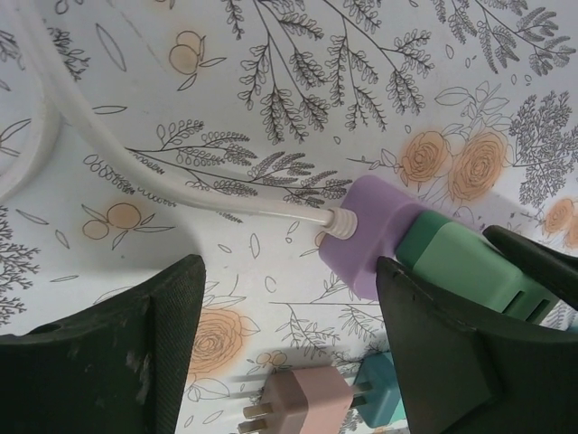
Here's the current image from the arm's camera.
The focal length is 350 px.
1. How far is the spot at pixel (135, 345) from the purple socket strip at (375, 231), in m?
0.102
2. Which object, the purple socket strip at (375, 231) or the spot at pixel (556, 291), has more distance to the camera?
purple socket strip at (375, 231)
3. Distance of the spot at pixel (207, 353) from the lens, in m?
0.177
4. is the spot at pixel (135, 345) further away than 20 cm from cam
No
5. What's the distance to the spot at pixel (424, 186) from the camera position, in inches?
7.3
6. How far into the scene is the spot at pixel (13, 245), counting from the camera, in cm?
12.1
